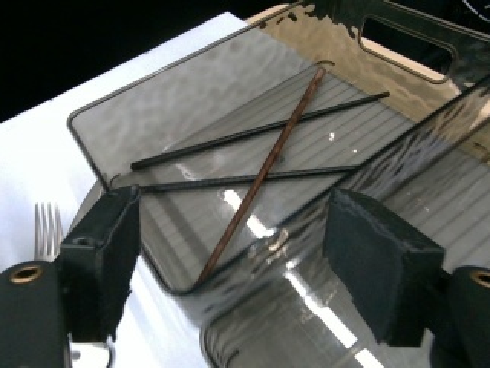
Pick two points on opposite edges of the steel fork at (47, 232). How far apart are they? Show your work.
Real span ≈ 2.3 cm
Edges: (35, 232), (62, 232)
Span in the image = 62 − 35 = 27 px
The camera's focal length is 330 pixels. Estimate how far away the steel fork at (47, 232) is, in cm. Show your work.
Depth = focal length × real span ÷ span in the image = 330 × 2.3 ÷ 27 = 28.1 cm
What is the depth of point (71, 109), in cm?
36.4
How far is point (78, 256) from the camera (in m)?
0.066
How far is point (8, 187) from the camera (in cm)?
30.9
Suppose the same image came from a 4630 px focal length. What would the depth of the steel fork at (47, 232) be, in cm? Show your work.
Depth = focal length × real span ÷ span in the image = 4630 × 2.3 ÷ 27 = 394.4 cm
